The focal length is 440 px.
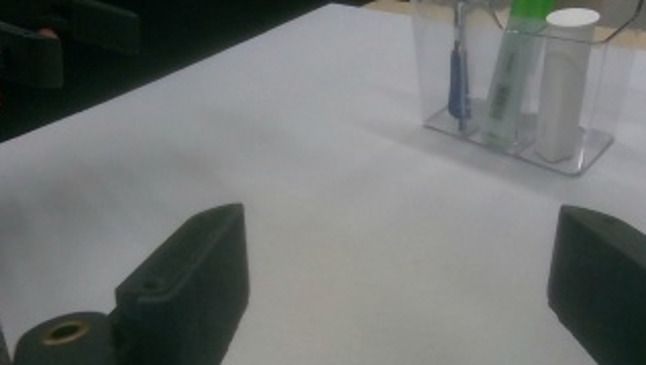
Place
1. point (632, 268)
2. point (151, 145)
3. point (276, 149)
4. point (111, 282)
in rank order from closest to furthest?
1. point (632, 268)
2. point (111, 282)
3. point (276, 149)
4. point (151, 145)

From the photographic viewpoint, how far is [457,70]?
29.1cm

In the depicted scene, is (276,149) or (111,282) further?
(276,149)

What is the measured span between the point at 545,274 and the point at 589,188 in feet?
0.252

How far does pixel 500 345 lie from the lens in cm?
18.9

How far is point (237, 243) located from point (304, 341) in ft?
0.463

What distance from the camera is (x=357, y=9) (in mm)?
620

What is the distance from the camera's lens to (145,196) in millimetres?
348

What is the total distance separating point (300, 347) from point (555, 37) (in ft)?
0.675

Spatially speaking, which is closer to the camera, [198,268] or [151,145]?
[198,268]

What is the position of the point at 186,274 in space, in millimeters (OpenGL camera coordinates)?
(-21, -14, -69)

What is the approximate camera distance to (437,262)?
0.235 m

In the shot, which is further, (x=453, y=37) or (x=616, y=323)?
(x=453, y=37)

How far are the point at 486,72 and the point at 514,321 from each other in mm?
155

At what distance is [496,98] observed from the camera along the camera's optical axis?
10.91 inches

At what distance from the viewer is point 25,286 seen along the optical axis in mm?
291

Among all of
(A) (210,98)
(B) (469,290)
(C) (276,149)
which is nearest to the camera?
(B) (469,290)

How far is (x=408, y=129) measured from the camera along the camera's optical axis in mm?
349

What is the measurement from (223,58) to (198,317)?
1.736 feet

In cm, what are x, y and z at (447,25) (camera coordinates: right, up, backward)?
(7.9, 10.0, -27.9)

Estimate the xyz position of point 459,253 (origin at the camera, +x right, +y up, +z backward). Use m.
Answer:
(0.075, -0.039, -0.236)

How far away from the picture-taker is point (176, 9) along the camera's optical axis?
96.5 cm

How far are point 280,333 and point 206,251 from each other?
0.516ft
